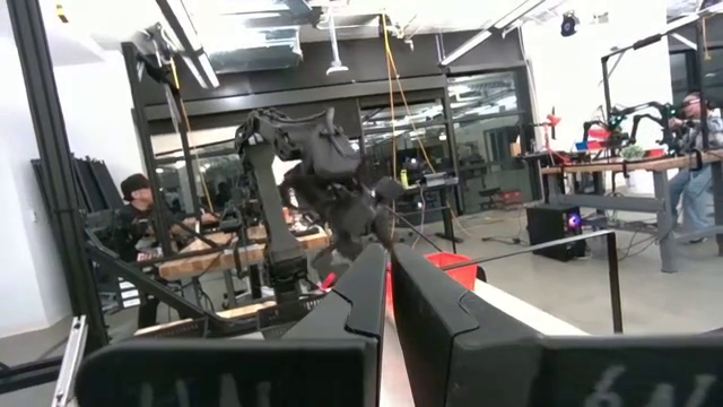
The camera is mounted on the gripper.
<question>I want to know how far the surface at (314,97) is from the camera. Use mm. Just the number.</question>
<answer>4864</answer>
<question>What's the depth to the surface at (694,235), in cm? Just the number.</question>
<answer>287.4</answer>
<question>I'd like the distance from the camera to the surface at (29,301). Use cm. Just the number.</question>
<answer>317.6</answer>
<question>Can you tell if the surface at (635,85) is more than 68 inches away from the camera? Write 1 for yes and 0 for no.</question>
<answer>1</answer>
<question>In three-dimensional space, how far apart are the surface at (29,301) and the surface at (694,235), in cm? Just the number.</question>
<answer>554.7</answer>
